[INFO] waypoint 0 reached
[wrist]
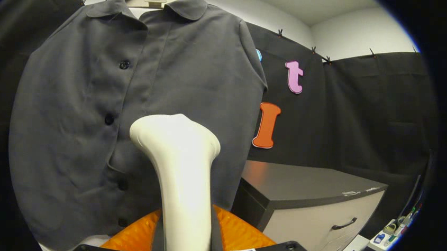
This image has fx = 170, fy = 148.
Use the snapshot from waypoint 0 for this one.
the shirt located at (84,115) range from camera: 19.8 cm
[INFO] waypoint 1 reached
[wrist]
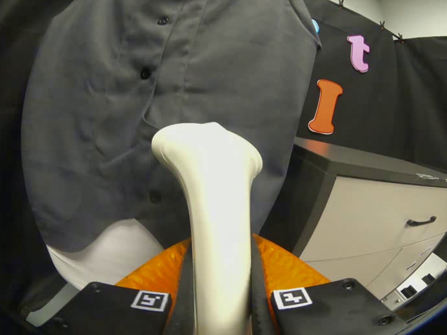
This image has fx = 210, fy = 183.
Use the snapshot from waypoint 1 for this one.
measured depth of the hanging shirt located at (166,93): 25.5 cm
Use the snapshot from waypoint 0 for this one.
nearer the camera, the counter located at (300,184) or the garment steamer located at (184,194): the garment steamer
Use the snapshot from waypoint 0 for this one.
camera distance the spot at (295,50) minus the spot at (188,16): 99.5 cm
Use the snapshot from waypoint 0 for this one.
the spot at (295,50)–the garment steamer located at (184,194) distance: 154.8 cm
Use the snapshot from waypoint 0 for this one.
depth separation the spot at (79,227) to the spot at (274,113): 96.3 cm
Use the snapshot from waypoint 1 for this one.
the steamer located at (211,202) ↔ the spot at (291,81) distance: 23.0 cm
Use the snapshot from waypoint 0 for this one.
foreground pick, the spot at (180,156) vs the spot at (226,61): the spot at (180,156)
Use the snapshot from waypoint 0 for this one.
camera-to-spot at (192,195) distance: 11.0 cm
